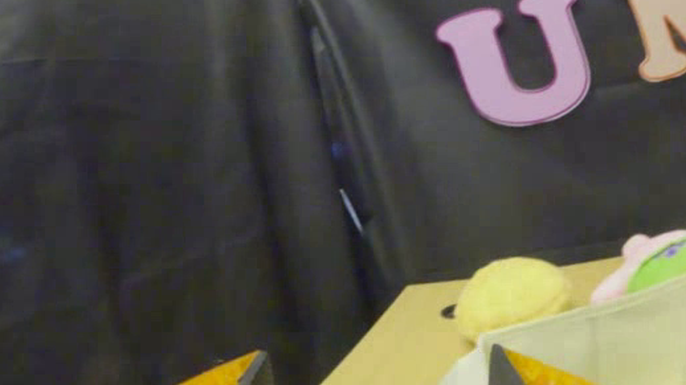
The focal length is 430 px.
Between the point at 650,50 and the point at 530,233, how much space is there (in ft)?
1.870

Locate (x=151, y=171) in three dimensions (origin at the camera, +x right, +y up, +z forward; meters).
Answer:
(-0.348, 0.043, 0.734)

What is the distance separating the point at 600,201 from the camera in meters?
0.866

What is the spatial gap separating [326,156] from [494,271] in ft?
1.857

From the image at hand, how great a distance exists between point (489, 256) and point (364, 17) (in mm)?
752

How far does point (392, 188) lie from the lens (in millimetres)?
1101

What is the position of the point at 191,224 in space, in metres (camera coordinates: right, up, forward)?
(-0.287, -0.068, 0.784)

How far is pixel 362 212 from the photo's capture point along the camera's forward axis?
1144 millimetres

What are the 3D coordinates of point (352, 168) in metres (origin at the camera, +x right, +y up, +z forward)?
(0.025, 0.071, 1.121)

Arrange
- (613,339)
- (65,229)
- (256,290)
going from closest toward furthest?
1. (613,339)
2. (65,229)
3. (256,290)

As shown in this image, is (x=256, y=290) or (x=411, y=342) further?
(x=256, y=290)

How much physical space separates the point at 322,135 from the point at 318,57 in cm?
24.3

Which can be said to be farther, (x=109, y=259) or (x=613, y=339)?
(x=109, y=259)

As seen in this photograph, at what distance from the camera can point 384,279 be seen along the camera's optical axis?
1.176 m

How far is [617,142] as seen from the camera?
2.656 feet

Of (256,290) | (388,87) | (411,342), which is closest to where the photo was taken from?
(411,342)

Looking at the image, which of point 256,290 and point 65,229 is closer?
point 65,229

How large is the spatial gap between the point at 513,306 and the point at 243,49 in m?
0.803

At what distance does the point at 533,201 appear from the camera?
0.947m

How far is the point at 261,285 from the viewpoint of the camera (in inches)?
34.71

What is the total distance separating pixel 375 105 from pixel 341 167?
8.03 inches

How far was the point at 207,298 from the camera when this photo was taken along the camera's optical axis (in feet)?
2.566

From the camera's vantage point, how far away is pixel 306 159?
3.284 feet
